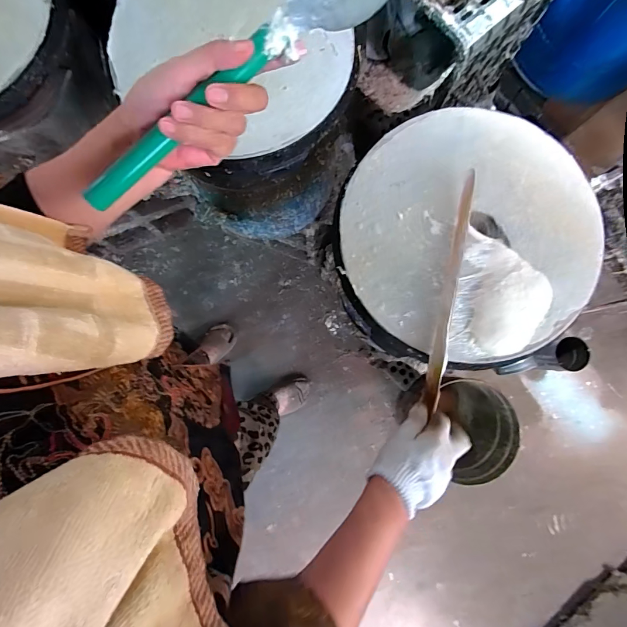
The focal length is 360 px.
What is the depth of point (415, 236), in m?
0.50
